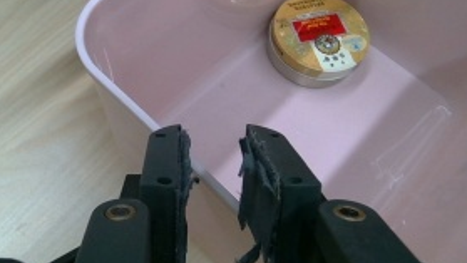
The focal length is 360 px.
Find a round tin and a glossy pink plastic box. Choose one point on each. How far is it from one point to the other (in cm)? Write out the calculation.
Round tin: at (318, 41), depth ≈ 25.3 cm
Glossy pink plastic box: at (414, 138), depth ≈ 25.2 cm
Offset in the image plane ≈ 9.5 cm
Depth offset = 25.3 − 25.2 = 0.1 cm
Total distance = √(offset in the image plane² + depth offset²) = √(9.5² + 0.1²) = 9.5 cm
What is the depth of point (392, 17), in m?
0.257
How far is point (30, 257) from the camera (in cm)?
21.3
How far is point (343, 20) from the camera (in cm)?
26.0
